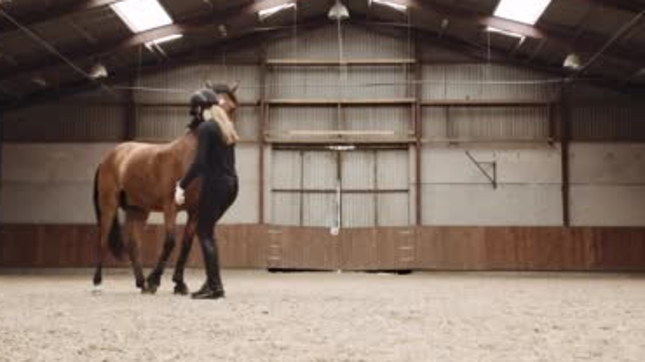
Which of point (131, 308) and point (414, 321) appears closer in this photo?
point (414, 321)

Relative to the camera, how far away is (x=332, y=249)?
28.6m

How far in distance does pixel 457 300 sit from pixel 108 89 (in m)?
22.2

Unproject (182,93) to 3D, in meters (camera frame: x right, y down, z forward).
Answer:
(-4.58, -2.87, 29.56)

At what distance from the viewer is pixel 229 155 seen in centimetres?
827

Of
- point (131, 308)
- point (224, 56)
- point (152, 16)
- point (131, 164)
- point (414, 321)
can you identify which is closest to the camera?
point (414, 321)

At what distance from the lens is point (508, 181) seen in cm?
2900

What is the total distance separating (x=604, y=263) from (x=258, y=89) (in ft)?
39.2

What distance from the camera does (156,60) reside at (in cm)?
2938

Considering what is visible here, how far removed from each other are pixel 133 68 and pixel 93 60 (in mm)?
2089

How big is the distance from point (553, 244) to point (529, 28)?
6970 mm

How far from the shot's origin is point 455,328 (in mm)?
5271

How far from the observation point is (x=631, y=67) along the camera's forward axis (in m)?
27.0

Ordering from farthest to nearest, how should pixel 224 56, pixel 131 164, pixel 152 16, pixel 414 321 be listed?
pixel 224 56, pixel 152 16, pixel 131 164, pixel 414 321

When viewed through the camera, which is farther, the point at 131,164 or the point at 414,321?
the point at 131,164

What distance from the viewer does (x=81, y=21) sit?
23844 millimetres

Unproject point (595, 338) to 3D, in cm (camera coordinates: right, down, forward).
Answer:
(135, 78, 463)

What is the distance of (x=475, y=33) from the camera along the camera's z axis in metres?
28.4

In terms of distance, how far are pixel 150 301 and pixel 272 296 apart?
191 centimetres

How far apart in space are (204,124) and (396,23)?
21867 mm

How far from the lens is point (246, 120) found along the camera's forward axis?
29.4m

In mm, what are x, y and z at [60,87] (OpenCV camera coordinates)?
(-8489, -3013, 29144)

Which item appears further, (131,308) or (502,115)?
(502,115)
